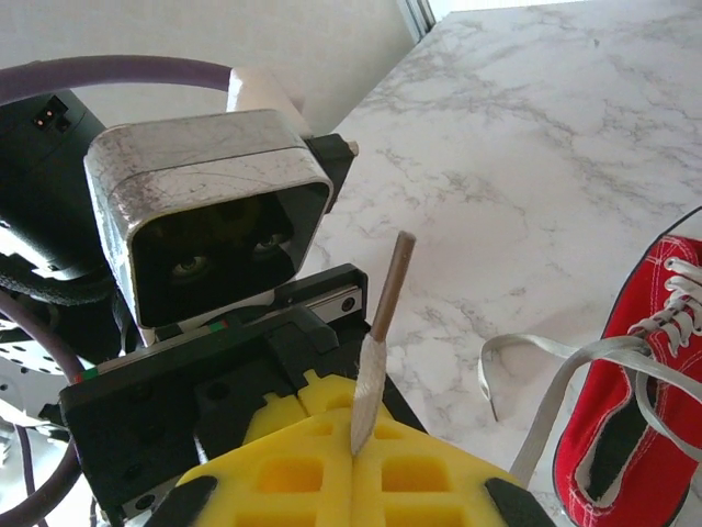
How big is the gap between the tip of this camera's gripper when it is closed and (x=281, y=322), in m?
0.047

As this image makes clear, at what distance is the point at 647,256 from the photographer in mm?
310

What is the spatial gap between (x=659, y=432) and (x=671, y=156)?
0.276 meters

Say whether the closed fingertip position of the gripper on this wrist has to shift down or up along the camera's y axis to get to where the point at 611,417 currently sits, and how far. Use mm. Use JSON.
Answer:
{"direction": "down", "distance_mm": 49}

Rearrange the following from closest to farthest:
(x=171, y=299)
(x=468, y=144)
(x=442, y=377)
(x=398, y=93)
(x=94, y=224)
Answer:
1. (x=171, y=299)
2. (x=94, y=224)
3. (x=442, y=377)
4. (x=468, y=144)
5. (x=398, y=93)

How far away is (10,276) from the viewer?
161 millimetres

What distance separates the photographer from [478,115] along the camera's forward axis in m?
0.558

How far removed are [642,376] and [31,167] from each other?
11.72 inches

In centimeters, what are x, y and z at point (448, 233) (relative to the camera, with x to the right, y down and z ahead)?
(10.5, -3.6, 46.5)

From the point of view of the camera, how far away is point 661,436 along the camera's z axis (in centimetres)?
22.4

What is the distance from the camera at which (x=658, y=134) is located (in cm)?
40.2

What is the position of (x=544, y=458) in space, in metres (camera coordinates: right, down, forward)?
(0.134, 0.132, 0.296)

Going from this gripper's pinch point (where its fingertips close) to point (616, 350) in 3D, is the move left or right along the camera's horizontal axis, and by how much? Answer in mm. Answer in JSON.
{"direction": "right", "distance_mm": 151}

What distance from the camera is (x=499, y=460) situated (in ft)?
1.016

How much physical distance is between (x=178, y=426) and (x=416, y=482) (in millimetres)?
74

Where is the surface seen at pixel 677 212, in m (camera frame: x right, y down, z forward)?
(0.267, -0.045, 0.350)

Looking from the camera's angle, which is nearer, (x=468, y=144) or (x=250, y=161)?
(x=250, y=161)

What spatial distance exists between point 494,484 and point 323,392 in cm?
5.7

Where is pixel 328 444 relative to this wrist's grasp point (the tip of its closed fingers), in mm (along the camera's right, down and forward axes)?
(-4, -5, -18)

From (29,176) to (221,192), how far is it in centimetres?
10.3

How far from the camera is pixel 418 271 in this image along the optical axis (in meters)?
0.455

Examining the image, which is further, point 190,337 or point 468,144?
point 468,144

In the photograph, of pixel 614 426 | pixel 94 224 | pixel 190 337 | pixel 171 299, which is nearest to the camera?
pixel 171 299

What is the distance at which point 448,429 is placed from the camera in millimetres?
341

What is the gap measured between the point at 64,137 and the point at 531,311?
34.3cm

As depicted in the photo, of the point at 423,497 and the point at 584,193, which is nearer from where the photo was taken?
the point at 423,497

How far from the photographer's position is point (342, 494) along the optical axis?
0.061 meters
